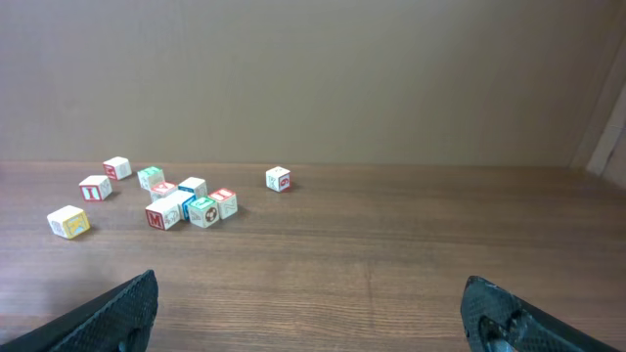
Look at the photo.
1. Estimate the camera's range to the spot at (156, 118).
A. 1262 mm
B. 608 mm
B
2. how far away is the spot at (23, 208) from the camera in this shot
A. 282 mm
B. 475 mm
B
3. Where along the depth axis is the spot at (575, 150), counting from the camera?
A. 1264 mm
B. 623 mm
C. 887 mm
B
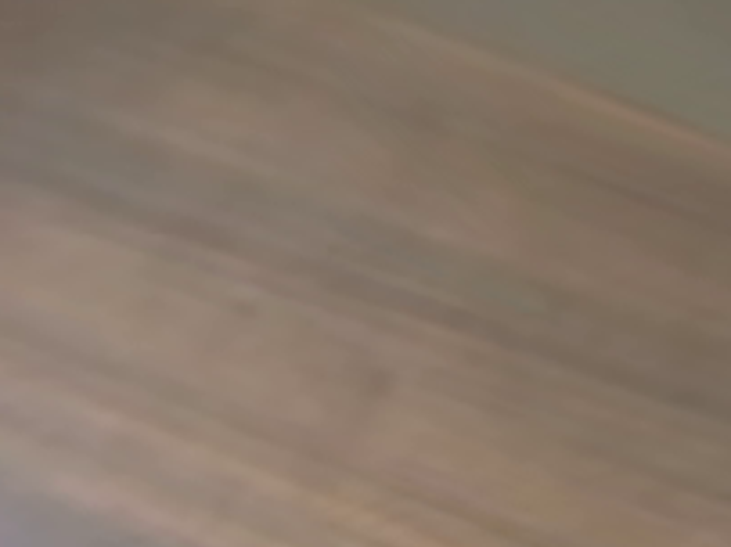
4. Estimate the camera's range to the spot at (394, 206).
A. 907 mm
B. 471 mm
B
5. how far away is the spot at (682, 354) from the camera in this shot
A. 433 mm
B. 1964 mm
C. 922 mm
A
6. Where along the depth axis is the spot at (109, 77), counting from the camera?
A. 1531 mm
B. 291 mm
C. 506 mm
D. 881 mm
C
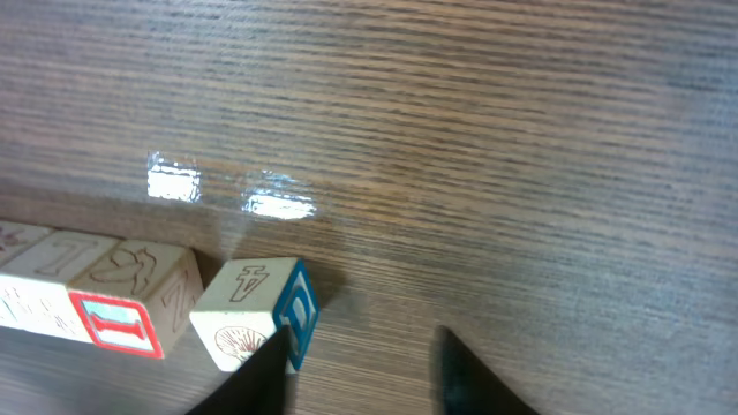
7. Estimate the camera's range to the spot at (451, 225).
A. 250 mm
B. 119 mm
B
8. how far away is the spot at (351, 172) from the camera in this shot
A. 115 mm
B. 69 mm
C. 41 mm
A
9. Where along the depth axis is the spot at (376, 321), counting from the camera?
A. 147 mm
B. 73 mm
A
